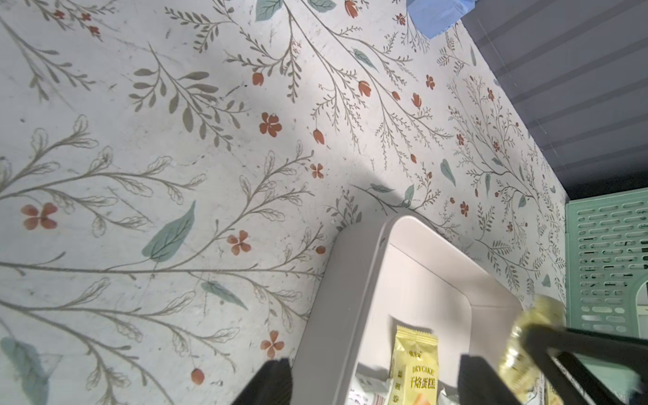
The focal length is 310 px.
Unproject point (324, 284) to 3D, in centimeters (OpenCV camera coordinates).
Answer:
(0.2, 5.3, 22.0)

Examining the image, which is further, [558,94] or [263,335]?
[558,94]

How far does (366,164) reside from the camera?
0.270 meters

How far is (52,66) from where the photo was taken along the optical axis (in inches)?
6.71

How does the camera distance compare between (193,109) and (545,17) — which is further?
(545,17)

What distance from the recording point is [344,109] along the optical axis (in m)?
0.267

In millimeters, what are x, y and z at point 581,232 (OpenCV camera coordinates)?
(439, 48, 476)

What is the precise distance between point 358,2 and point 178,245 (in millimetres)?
259

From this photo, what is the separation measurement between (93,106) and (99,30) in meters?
0.041

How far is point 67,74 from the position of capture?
17.3 cm

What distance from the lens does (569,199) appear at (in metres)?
0.536

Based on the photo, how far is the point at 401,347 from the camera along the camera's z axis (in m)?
0.239

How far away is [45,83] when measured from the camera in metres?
0.168

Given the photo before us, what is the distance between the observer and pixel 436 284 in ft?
0.946

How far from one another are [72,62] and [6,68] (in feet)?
0.076

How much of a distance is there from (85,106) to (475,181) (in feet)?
1.180

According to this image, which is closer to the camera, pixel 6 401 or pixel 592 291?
pixel 6 401

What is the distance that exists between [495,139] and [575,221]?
244 mm

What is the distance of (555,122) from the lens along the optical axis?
477 mm

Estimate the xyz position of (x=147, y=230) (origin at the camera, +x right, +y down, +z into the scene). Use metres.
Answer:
(-0.089, 0.013, 0.179)

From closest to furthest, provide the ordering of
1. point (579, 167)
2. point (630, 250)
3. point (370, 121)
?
point (370, 121) < point (630, 250) < point (579, 167)

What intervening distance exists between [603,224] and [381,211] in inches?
17.68

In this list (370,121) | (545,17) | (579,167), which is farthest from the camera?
(579,167)
